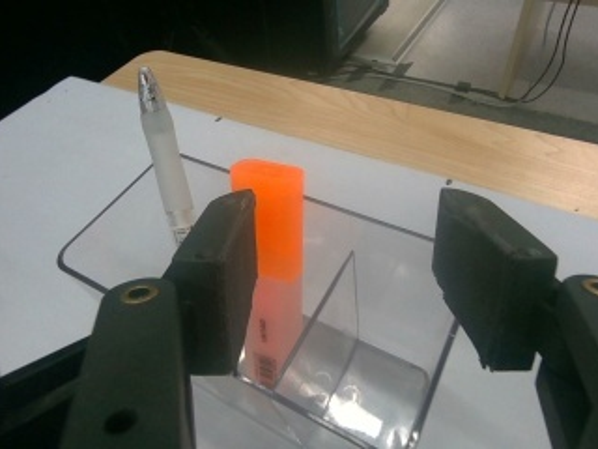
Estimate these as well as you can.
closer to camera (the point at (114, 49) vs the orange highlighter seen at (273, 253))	The orange highlighter seen at (273, 253)
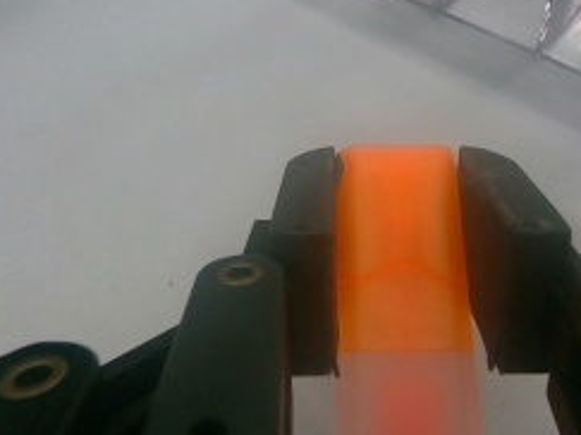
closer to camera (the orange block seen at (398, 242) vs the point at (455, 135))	The orange block seen at (398, 242)
